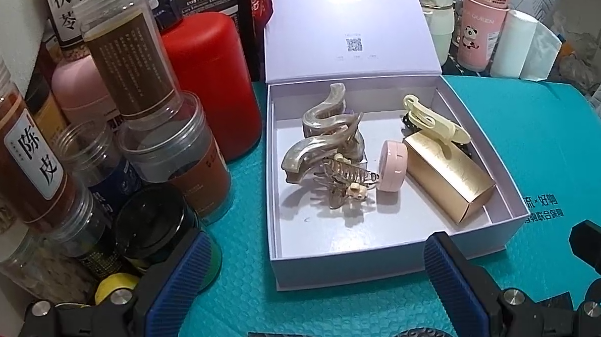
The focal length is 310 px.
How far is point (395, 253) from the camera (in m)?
0.213
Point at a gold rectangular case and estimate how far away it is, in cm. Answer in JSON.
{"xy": [450, 180], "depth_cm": 26.6}
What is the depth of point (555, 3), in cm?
45.5
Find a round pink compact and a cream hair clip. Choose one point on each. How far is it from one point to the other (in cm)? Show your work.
Round pink compact: pixel (391, 165), depth: about 27.3 cm
Cream hair clip: pixel (432, 120), depth: about 30.1 cm
Offset across the image: about 6.8 cm
Depth offset = 30.1 - 27.3 = 2.8 cm
Total distance = sqrt(offset across the image^2 + depth offset^2) = sqrt(6.8^2 + 2.8^2) = 7.4 cm
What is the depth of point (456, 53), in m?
0.544
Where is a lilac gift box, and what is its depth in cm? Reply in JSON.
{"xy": [502, 180], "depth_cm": 25.6}
